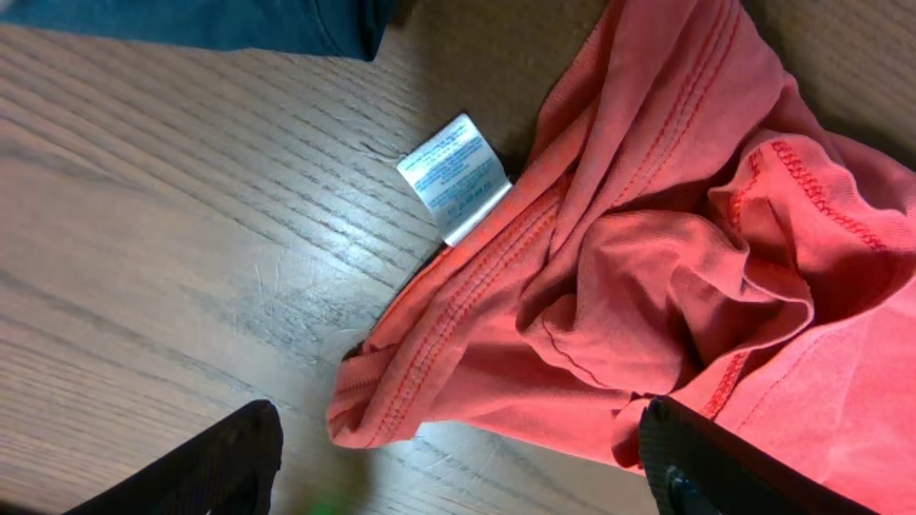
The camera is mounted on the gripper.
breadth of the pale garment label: 31 mm
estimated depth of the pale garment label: 172 mm
